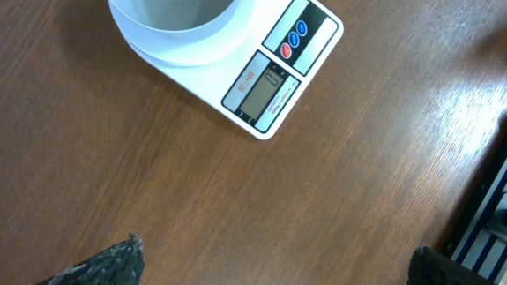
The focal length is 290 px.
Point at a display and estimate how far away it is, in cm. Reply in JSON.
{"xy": [272, 79], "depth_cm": 29.4}
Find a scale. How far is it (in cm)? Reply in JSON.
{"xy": [246, 59], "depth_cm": 28.9}
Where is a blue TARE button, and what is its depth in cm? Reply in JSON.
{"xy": [301, 25], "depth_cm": 29.5}
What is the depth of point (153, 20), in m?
0.262
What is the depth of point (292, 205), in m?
0.311
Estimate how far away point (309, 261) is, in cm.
31.0
